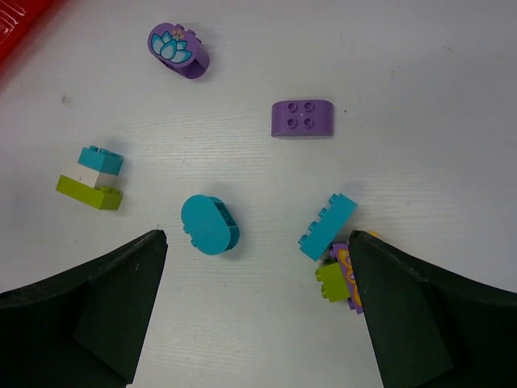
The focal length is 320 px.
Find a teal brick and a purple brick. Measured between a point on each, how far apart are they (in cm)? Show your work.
Teal brick: at (328, 226), depth ≈ 28.4 cm
Purple brick: at (302, 119), depth ≈ 30.9 cm
Gap across the image ≈ 10.3 cm
Depth gap = 30.9 − 28.4 = 2.5 cm
Straight-line distance = √(gap across the image² + depth gap²) = √(10.3² + 2.5²) = 10.6 cm
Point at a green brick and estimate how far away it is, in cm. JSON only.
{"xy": [331, 280], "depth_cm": 28.0}
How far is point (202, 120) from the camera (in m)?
0.353
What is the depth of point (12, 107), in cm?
41.7
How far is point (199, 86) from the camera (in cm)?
35.7
